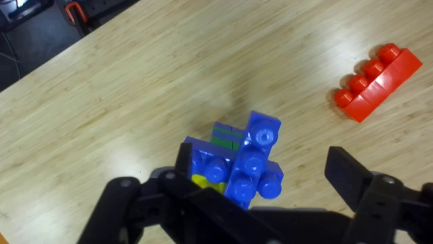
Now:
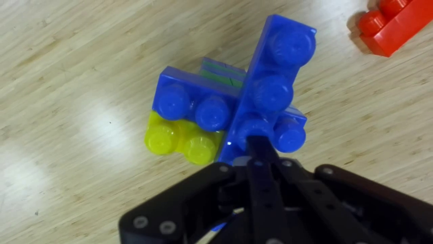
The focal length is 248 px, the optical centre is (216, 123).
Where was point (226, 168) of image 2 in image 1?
on the gripper
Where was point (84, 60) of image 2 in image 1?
[125, 124]
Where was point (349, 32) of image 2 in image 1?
[328, 103]
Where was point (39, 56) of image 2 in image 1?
[93, 121]
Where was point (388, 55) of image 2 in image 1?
[360, 121]
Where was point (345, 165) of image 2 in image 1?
[339, 212]
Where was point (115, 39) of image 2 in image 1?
[149, 110]
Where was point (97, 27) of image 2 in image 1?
[137, 101]
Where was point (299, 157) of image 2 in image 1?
[298, 202]
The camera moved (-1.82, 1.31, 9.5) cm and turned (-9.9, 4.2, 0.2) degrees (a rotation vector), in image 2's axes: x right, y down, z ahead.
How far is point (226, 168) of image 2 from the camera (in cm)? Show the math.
Match in image 1: it moves with the camera, so can't triangulate
Estimated depth: about 11.9 cm
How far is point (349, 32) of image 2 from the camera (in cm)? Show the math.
Match in image 1: (328, 103)
Lens distortion: small
Corrected for the turn = (328, 103) rotated by (9.9, -4.2, -0.2) degrees = (309, 60)
Disparity in x = 309 - 349 = -40 px
Pixels from centre = 309 - 216 = 93 px
Depth = (focal length * move right - pixels from centre * move ahead) / disparity = (248 * (-1.82) - 93 * 9.5) / (-40) = (-451.36 - 883.5) / (-40) = -1334.86 / (-40) = 33.4 cm
